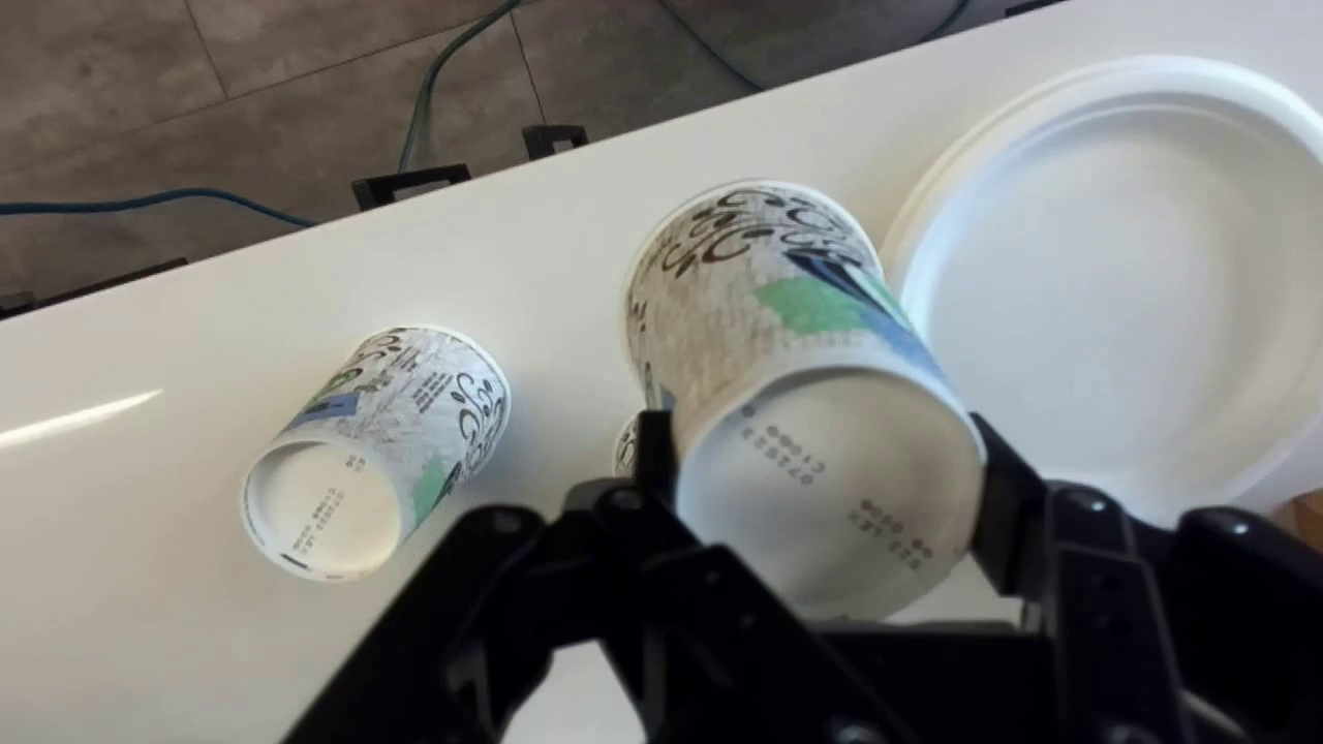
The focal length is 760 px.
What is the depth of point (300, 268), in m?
0.36
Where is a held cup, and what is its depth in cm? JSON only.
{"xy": [827, 518], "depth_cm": 14.9}
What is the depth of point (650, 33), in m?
1.11
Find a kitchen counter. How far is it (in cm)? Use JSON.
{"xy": [135, 549], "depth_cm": 41.8}
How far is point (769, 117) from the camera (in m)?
0.34
